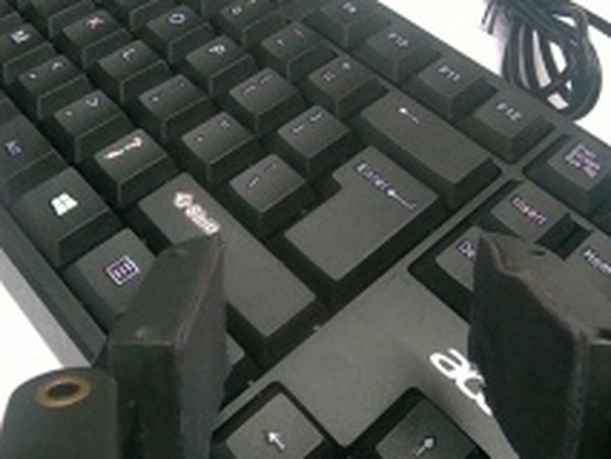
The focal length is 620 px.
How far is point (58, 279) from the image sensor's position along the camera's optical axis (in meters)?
0.135

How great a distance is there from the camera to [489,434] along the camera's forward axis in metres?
0.115

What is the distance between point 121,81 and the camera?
16.6cm

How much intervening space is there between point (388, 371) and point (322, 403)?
15mm

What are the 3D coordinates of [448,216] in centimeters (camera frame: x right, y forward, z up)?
(3.3, 14.5, 0.3)

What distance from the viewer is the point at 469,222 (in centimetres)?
14.2

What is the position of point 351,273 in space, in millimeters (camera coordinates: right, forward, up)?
(10, 132, -9)

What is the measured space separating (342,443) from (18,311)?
0.084 m

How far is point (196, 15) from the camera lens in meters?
0.183

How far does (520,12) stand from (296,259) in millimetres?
129

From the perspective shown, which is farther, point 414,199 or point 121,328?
point 414,199

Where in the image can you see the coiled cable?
(532,4)

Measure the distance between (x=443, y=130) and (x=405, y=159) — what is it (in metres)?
0.013

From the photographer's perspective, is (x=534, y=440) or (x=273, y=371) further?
(x=273, y=371)

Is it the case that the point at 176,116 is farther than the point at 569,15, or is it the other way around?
the point at 569,15

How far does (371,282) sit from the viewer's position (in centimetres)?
13.5

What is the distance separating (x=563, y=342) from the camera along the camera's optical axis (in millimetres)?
72

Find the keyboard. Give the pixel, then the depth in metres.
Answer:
(162, 64), 0.171 metres

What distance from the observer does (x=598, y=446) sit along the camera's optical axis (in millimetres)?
71
